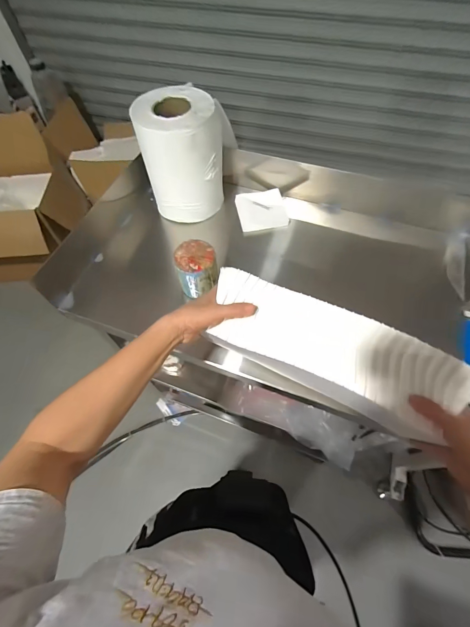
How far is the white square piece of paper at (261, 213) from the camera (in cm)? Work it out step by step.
Endpoints: (237, 215), (284, 205)
Actual size: about 12.3 cm
Apparent size = sqrt((284 - 237)^2 + (215 - 205)^2) = 48 px
Focal length: about 300 px
Depth = focal length * actual size / apparent size = 300 * 12.3 / 48 = 76.9 cm
